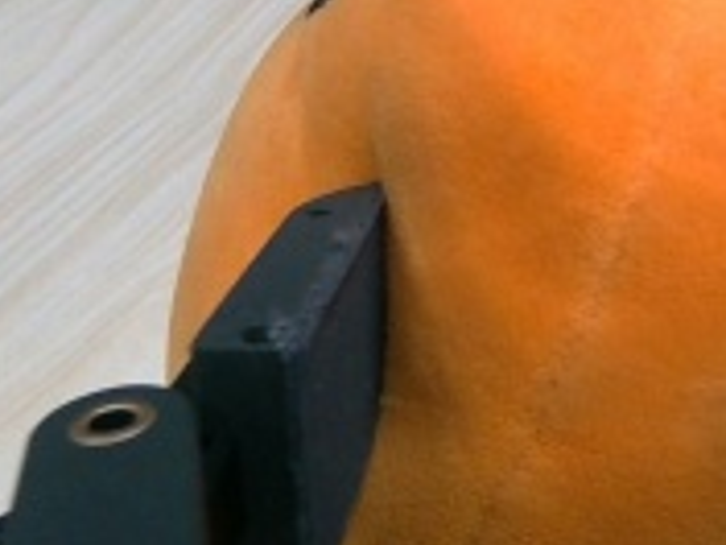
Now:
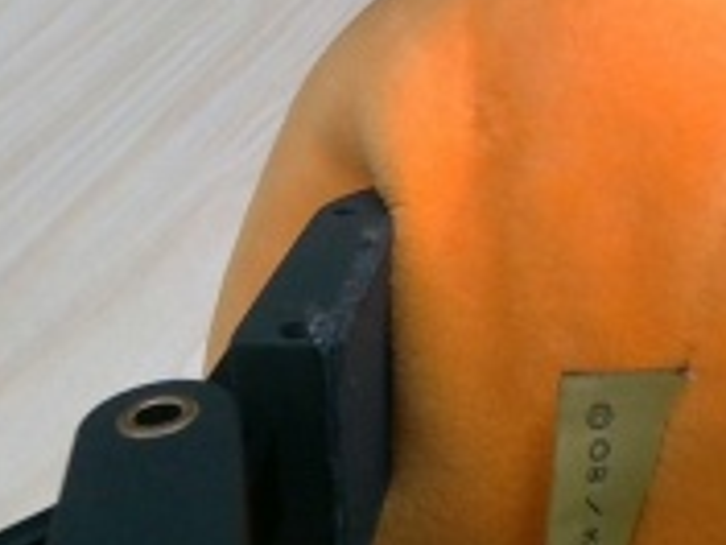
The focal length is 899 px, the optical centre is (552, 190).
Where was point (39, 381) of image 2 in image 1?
out of view
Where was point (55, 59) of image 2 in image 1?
out of view
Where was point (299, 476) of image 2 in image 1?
on the gripper
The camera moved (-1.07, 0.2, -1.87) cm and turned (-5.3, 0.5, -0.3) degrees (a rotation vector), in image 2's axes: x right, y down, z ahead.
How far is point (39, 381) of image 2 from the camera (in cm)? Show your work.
Match in image 1: out of view, so can't triangulate
Depth by eye ≈ 20.4 cm
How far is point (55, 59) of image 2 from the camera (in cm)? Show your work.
Match in image 1: out of view, so can't triangulate
Depth by eye ≈ 27.9 cm
